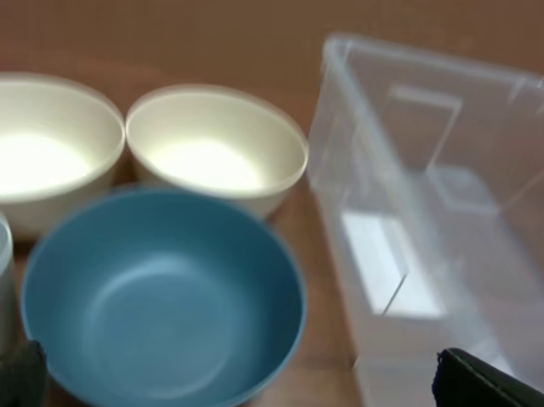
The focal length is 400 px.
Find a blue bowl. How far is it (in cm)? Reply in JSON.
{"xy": [164, 303], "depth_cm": 30.2}
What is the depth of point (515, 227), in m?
0.467
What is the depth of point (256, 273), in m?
0.299
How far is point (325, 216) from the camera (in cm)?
41.6
